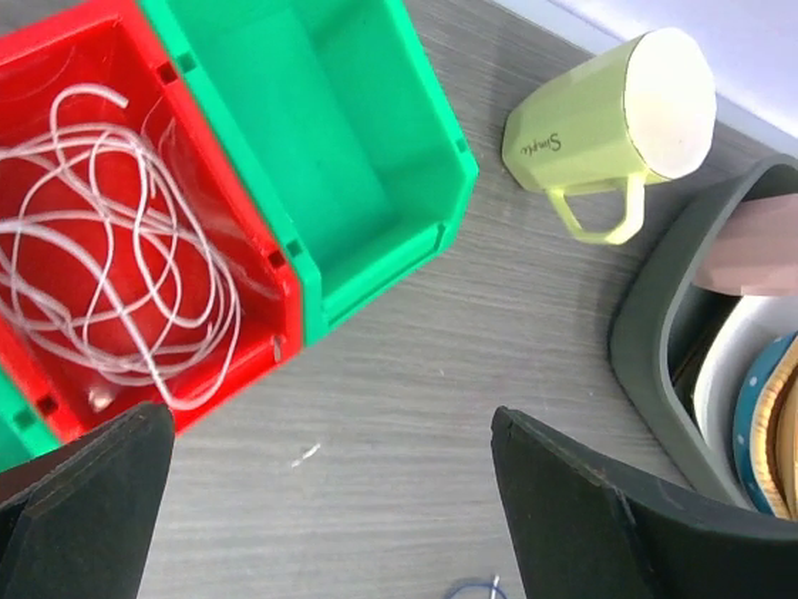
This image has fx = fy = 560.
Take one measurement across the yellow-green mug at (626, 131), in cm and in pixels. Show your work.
True size ≈ 9.1 cm
Edges: (567, 72), (673, 178)
Size in the image = √((673 − 567)² + (178 − 72)²) = 150 px
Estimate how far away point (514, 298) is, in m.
0.419
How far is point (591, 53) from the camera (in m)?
0.438
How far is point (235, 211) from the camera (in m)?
0.245
